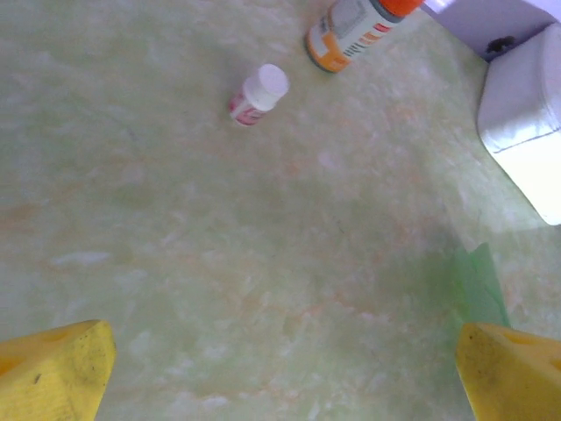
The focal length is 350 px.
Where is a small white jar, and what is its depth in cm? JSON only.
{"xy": [267, 85], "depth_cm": 24.4}
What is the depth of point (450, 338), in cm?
37.0
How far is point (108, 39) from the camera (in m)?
0.24
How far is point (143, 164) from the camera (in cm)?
23.6
